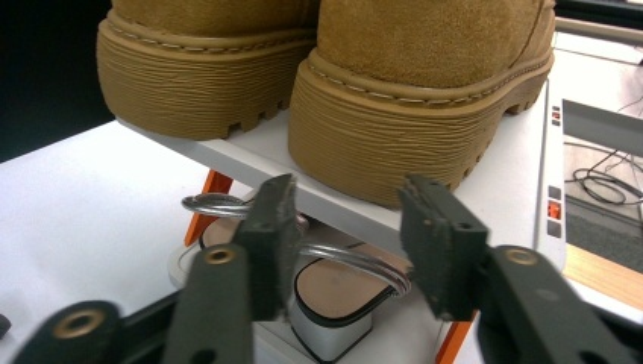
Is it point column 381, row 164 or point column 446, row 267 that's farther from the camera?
I'd go with point column 381, row 164.

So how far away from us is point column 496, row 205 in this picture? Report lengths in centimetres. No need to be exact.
Approximately 14 cm.

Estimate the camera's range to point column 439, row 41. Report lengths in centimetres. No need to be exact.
Looks like 11 cm.

